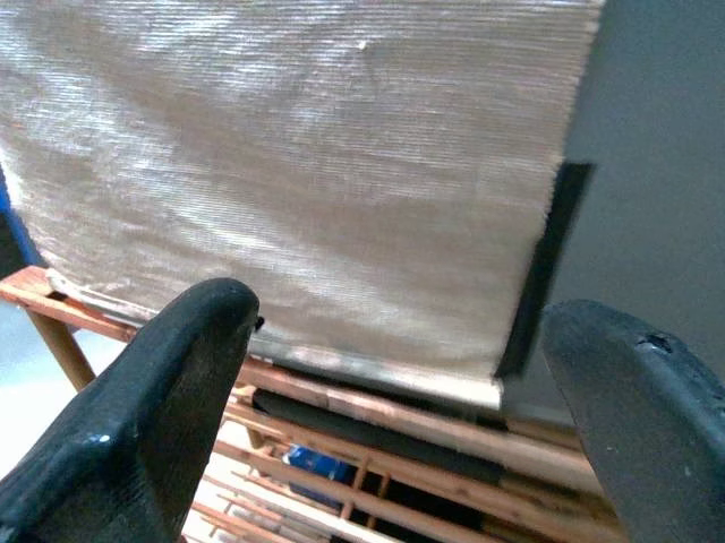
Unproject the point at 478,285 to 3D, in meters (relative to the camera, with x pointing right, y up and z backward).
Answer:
(0.050, -0.008, -0.190)

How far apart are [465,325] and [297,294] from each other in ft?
0.260

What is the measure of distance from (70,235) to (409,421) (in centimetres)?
21.8

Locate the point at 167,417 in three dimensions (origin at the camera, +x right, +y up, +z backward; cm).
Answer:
(-2.7, -2.1, -6.3)

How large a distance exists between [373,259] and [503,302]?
59 mm

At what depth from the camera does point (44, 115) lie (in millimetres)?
207

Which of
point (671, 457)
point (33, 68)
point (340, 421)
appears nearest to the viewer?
point (671, 457)

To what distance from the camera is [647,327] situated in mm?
76

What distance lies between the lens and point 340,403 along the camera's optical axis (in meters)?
0.236

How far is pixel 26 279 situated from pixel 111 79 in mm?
264

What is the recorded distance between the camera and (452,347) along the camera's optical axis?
0.212 meters

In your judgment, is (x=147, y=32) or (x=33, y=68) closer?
(x=147, y=32)

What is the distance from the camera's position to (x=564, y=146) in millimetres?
148

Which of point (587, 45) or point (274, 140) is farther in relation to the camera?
point (274, 140)

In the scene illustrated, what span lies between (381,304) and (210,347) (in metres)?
0.136

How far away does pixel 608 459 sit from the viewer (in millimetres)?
81

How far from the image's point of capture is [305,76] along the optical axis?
154 mm

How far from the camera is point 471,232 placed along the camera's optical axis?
171 millimetres

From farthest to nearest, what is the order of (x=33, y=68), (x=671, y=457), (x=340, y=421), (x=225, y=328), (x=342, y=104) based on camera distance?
(x=340, y=421) → (x=33, y=68) → (x=342, y=104) → (x=225, y=328) → (x=671, y=457)

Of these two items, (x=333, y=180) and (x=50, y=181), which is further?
(x=50, y=181)

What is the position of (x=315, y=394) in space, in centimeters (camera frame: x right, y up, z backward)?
(-2.3, -6.8, -24.1)

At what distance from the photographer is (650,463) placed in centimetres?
6.9

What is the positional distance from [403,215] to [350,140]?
0.112ft
